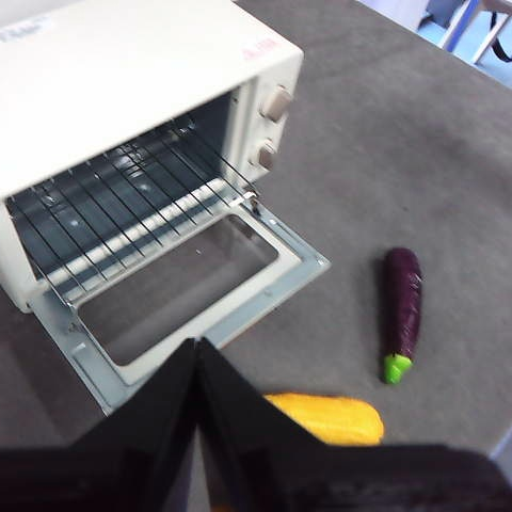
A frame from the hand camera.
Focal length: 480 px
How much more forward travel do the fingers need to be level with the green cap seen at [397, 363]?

12.9 inches ahead.

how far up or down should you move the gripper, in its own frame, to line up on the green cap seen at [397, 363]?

You'd move 8.2 inches down.

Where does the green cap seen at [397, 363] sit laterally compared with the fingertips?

About 8.2 inches to the right, I think.

